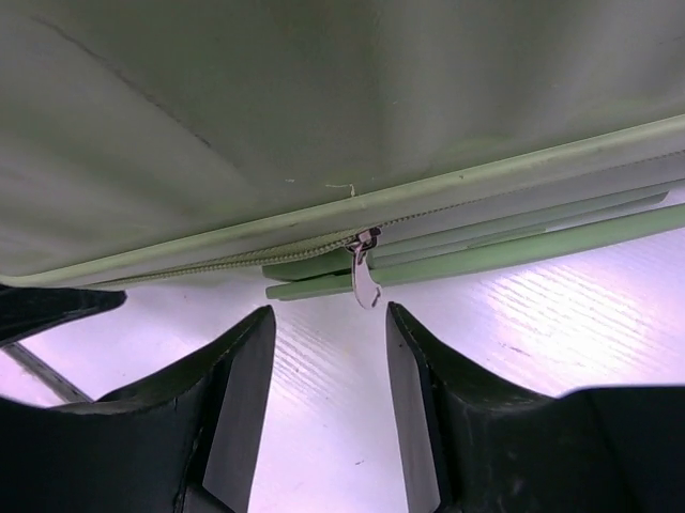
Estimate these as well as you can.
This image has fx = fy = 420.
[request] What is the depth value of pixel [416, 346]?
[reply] Roughly 101 millimeters from the viewpoint.
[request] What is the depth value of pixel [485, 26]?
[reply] Roughly 64 millimeters from the viewpoint.
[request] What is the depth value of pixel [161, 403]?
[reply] Roughly 67 millimeters from the viewpoint.
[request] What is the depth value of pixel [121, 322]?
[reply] Roughly 289 millimeters from the viewpoint.
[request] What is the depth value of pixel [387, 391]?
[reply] Roughly 249 millimeters from the viewpoint.
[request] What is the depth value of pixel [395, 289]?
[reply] Roughly 258 millimeters from the viewpoint.
